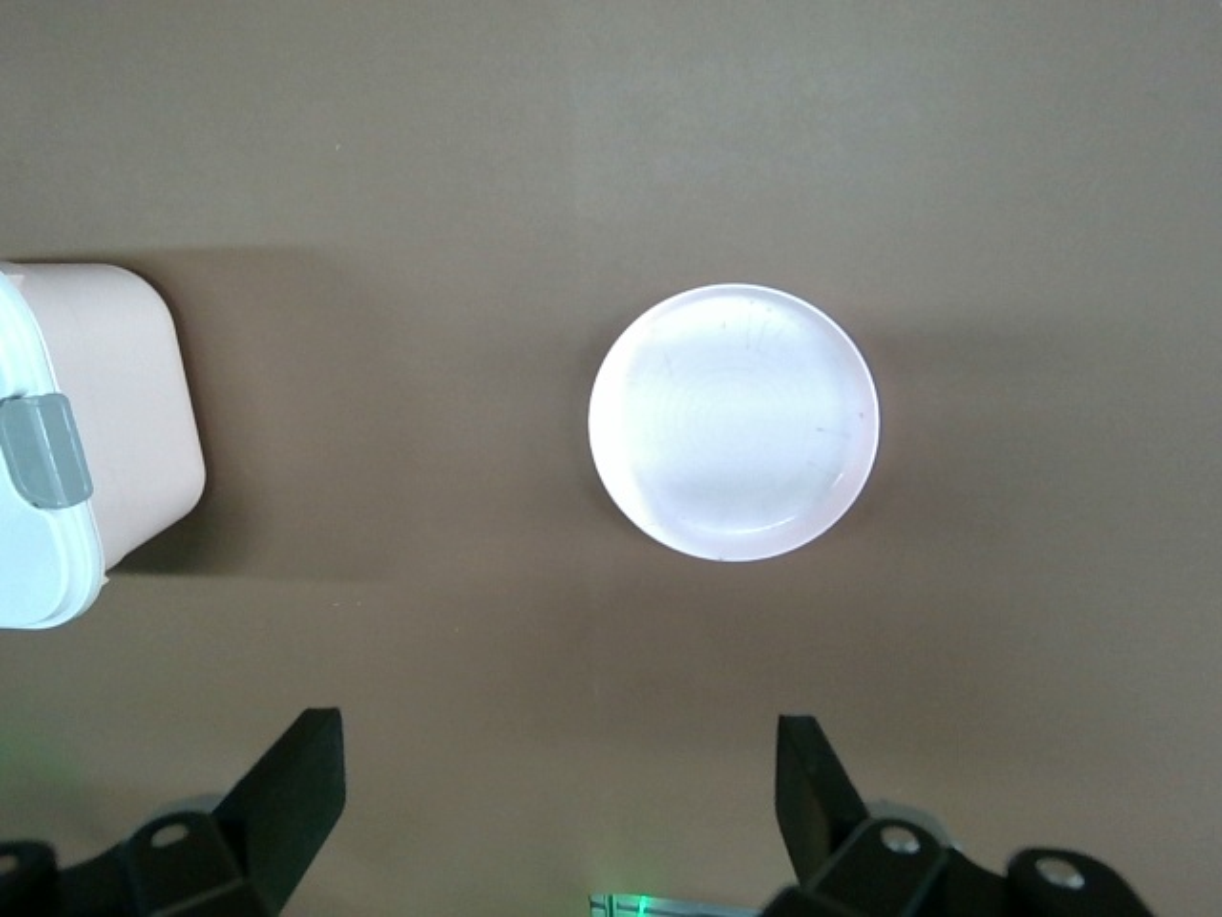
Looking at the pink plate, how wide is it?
Around 185 millimeters.

